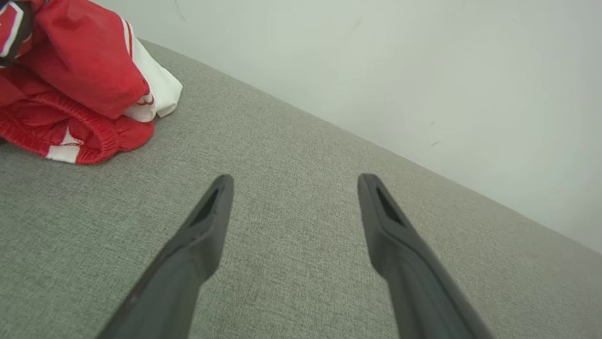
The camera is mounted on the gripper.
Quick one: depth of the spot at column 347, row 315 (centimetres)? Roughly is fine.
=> 21 cm.
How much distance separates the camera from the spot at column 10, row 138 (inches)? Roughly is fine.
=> 7 in.
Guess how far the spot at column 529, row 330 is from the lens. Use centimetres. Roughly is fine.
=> 28 cm.
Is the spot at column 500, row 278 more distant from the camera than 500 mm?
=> No.
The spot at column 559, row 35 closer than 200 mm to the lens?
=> No.
